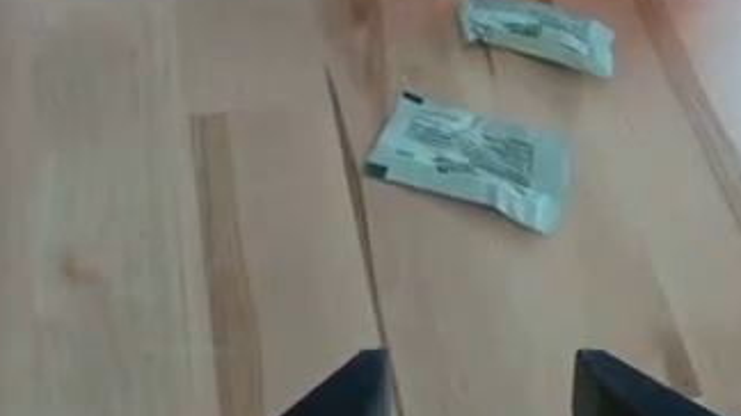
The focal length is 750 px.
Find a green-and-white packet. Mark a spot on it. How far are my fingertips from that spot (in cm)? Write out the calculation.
Where the fingertips would meet: at (500, 391), depth ~ 10.9 cm
Green-and-white packet: at (469, 156), depth ~ 22.8 cm
Forward = object depth - fingertip depth = 22.8 - 10.9 = 11.9 cm
Right of the fingertips ~ 0.2 cm
Down from the fingertips ~ -5.1 cm
Total distance = sqrt(forward**2 + right**2 + down**2) = sqrt(11.9**2 + 0.2**2 + (-5.1)**2) = 12.9 cm
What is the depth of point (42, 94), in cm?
21.9
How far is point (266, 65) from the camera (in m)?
0.237
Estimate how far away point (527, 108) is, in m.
0.245
